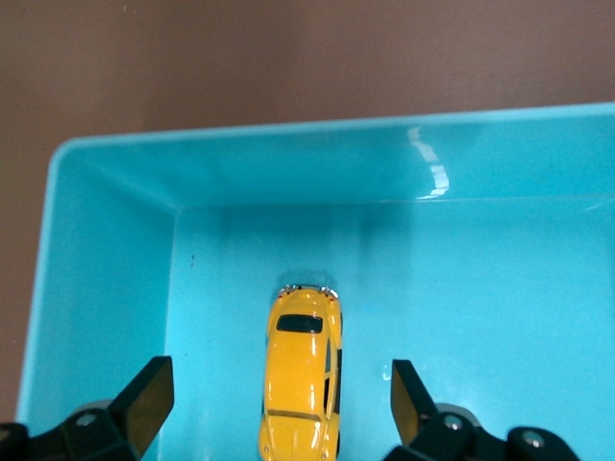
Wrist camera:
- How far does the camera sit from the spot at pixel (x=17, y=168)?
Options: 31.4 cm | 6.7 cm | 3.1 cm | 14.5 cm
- 31.4 cm
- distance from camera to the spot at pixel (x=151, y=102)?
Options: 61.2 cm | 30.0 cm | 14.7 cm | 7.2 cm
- 30.0 cm
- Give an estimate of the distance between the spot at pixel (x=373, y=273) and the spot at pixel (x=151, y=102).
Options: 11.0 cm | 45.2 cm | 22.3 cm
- 22.3 cm
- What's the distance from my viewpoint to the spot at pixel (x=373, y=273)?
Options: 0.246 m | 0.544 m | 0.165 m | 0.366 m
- 0.246 m
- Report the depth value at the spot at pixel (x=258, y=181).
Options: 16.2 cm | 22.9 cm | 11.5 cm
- 22.9 cm
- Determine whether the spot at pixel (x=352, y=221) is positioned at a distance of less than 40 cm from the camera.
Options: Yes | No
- Yes
